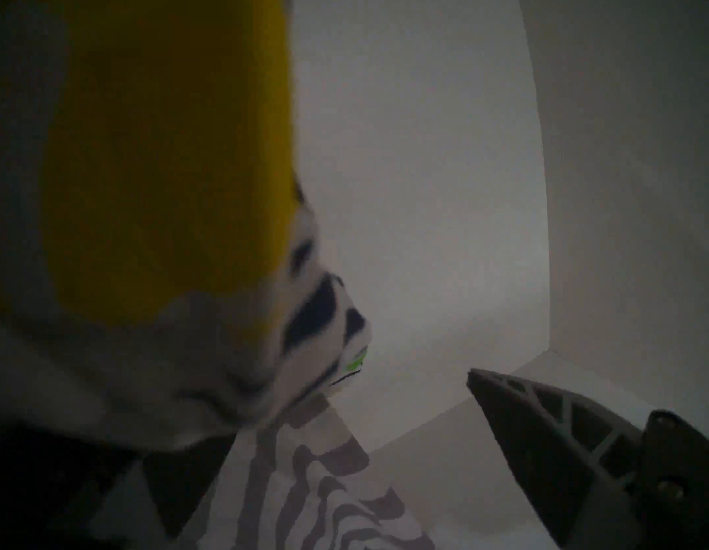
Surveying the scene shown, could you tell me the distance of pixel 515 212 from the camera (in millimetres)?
494

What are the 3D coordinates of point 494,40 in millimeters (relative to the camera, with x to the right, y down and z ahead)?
(197, -333, 402)

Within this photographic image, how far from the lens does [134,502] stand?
54 mm

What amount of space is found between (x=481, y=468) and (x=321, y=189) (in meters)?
0.456

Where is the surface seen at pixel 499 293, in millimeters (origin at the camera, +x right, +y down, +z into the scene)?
(248, 32, 528)

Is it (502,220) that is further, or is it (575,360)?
(575,360)

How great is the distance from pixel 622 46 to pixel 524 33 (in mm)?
160

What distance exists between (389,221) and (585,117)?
31.6cm

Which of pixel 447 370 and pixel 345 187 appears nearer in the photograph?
pixel 345 187

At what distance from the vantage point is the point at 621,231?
405 mm

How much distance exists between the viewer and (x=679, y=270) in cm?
33.4

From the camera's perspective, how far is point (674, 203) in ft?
1.041

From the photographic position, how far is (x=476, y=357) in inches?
21.66

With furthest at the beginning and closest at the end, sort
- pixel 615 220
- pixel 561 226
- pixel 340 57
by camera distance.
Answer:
pixel 561 226 > pixel 615 220 > pixel 340 57

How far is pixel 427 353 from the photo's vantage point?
505mm

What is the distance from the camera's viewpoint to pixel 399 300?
0.458 m

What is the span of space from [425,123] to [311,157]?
0.518ft
